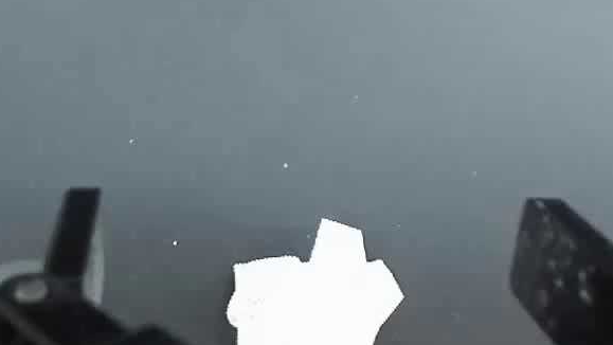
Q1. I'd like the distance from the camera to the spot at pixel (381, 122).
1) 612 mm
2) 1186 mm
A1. 1

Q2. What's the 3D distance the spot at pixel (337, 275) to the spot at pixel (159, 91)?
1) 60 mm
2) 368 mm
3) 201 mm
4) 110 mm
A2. 3

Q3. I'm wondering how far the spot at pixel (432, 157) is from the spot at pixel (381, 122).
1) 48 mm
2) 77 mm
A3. 1

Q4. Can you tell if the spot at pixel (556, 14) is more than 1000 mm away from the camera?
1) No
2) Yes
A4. 1

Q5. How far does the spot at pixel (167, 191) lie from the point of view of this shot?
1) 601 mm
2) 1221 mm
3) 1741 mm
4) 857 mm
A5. 1

